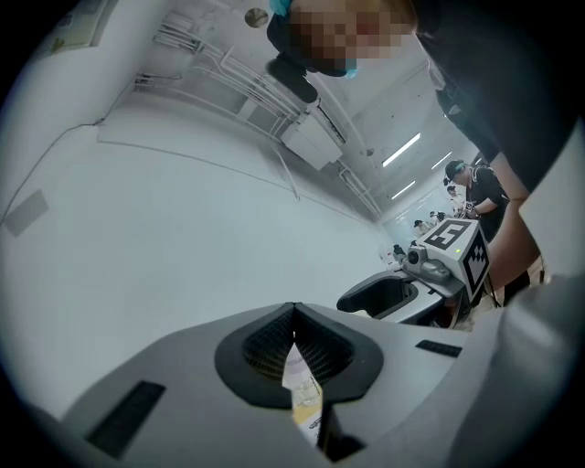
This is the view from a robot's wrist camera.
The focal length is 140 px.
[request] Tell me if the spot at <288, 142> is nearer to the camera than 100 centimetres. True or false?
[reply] false
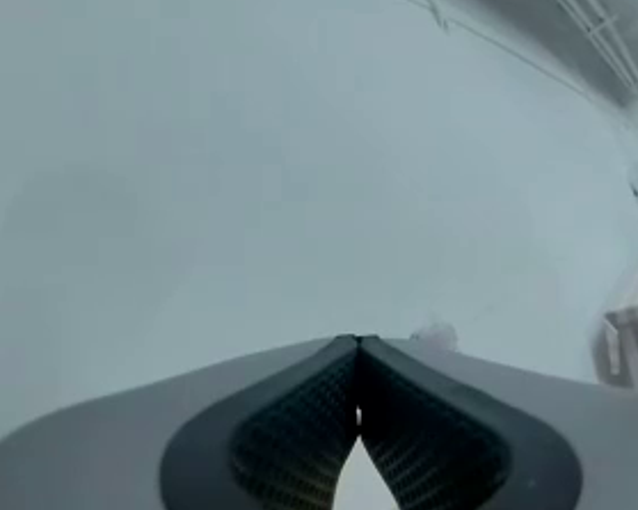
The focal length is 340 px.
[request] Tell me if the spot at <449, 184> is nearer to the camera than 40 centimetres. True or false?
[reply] false
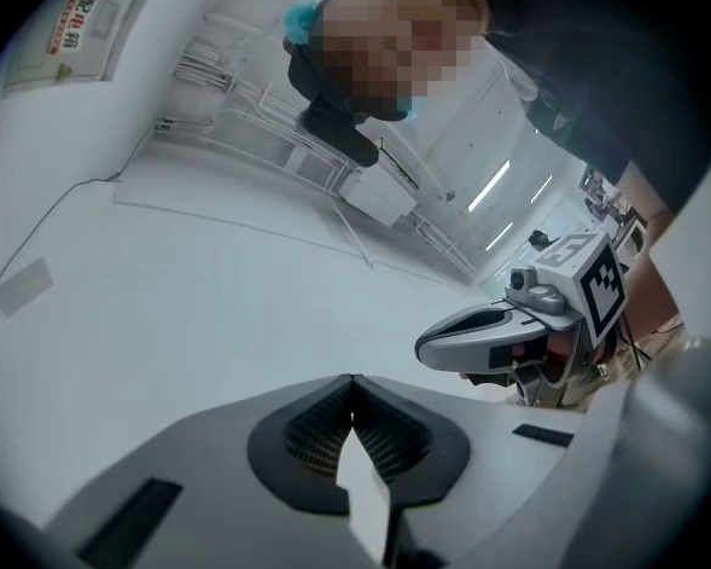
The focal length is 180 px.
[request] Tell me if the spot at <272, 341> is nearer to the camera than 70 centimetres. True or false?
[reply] true
